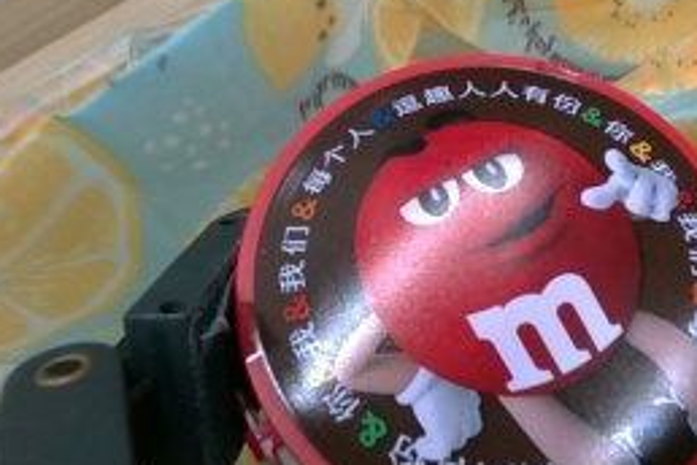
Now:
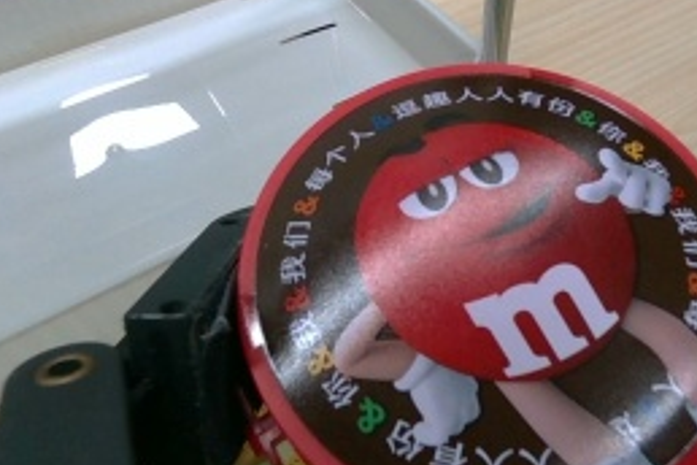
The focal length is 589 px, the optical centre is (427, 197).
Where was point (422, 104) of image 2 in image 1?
moved
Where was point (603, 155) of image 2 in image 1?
moved
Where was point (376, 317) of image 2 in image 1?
moved
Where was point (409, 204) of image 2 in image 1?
moved
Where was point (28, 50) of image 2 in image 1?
out of view
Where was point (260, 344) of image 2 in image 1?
moved
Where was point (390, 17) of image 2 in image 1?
out of view
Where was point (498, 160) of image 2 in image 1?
moved
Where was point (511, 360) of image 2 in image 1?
moved
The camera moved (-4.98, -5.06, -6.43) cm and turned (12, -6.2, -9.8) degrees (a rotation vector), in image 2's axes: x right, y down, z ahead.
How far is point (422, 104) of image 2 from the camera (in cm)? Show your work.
In image 1: it moved, so can't triangulate
Depth ≈ 9.1 cm
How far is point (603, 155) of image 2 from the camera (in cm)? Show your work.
In image 1: it moved, so can't triangulate
Depth ≈ 8.5 cm
